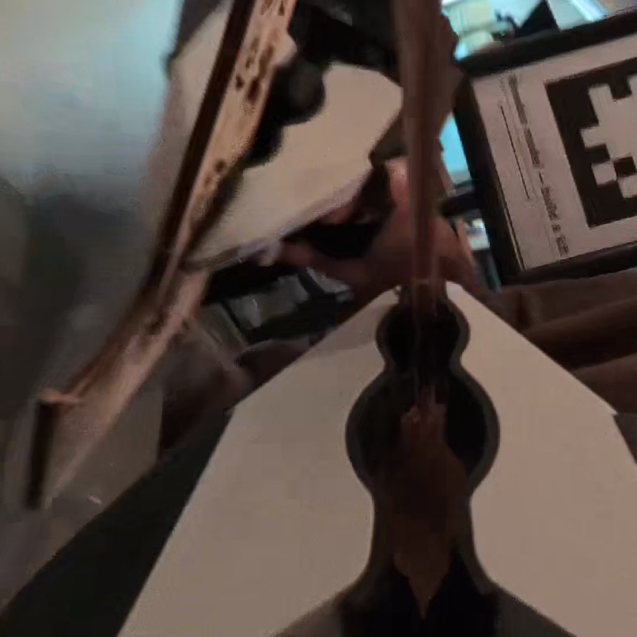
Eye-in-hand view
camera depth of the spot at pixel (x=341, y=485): 8.3 centimetres.
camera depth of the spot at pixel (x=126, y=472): 21.0 centimetres.
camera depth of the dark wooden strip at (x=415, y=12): 8.7 centimetres.
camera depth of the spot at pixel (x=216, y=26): 20.4 centimetres.
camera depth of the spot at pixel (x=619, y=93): 57.0 centimetres.
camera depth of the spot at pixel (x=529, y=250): 55.9 centimetres.
